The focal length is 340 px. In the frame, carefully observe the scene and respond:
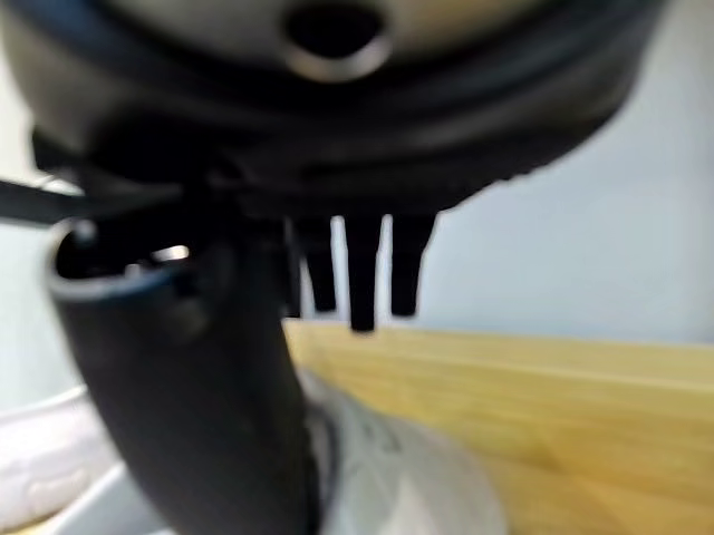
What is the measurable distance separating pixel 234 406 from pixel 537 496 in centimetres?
15.9

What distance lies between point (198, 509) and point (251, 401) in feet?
0.083

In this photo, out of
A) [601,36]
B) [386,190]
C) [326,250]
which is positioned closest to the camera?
[601,36]

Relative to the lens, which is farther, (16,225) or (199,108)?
(16,225)

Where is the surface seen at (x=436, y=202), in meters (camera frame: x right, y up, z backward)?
(0.015, 0.015, -0.063)

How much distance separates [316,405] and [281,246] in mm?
66

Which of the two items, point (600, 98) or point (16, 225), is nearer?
point (600, 98)

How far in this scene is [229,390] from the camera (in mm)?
61

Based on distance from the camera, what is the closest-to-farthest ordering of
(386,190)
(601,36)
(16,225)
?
1. (601,36)
2. (386,190)
3. (16,225)

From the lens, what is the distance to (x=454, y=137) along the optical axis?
48 mm

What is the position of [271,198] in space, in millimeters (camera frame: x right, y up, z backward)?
(-14, 14, -57)

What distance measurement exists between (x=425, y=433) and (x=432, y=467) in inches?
0.52

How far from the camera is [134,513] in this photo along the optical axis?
0.435 ft

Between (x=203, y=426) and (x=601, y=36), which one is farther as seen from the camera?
(x=203, y=426)

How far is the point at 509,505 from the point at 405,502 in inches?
3.61

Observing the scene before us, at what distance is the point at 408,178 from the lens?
0.181ft

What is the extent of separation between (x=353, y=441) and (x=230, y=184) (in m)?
0.071

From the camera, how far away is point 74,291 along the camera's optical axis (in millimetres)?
49

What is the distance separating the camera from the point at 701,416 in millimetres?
153

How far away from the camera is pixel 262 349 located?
0.213 feet

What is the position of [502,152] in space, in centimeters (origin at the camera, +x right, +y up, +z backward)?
(2.3, 2.0, -5.2)

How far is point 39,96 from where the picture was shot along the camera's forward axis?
4.4 cm

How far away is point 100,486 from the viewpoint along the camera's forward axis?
13.9 cm
